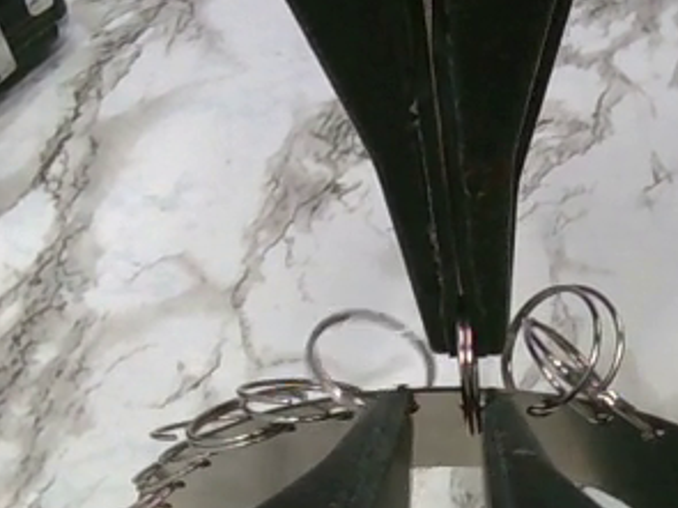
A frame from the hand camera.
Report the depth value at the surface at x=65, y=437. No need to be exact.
323 mm
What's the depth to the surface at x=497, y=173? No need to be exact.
118 mm
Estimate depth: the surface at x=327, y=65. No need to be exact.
111 mm
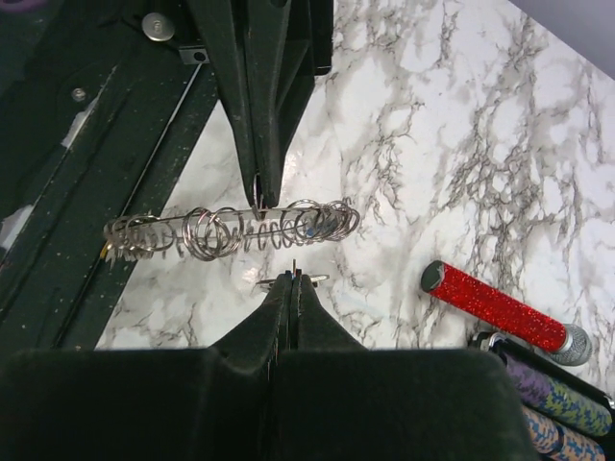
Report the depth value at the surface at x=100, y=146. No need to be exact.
337 mm
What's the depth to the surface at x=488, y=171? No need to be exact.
493 mm
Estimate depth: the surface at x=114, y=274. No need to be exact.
327 mm
